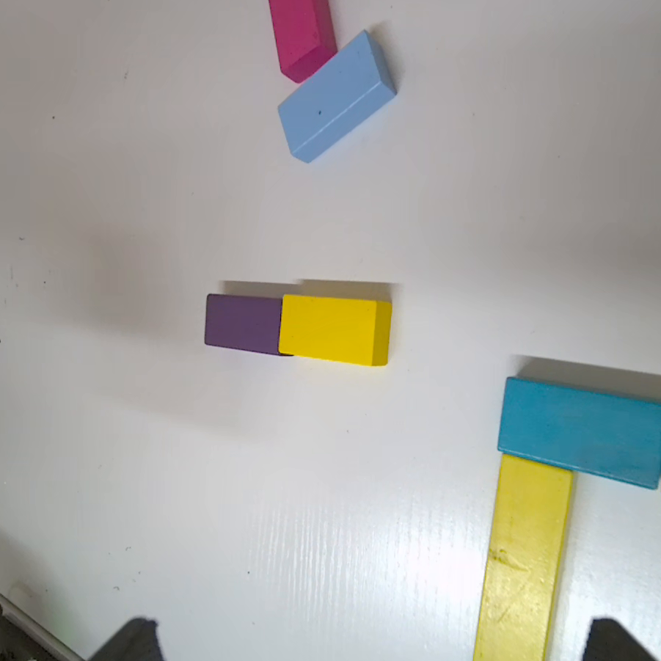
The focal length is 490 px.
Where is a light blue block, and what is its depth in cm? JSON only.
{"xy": [346, 92], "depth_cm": 23.8}
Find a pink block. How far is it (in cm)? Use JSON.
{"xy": [302, 24], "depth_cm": 25.1}
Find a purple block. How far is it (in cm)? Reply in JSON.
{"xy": [243, 320], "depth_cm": 27.7}
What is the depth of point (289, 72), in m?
0.261
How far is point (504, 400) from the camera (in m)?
0.201
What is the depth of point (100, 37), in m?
0.358
